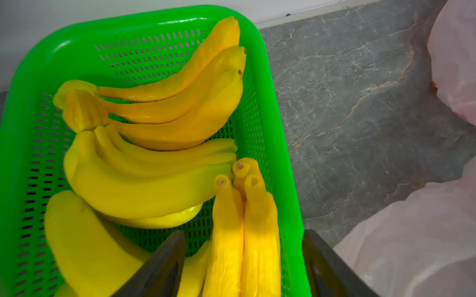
**Question:** If the gripper and the banana at (123, 196) were listed in the camera's left-to-right order, would the banana at (123, 196) come last?
**Answer:** No.

**Question:** I want to add a text label beside the banana at (123, 196) on its side facing the gripper. Should it go to the left or right of the banana at (123, 196)?
**Answer:** Right.

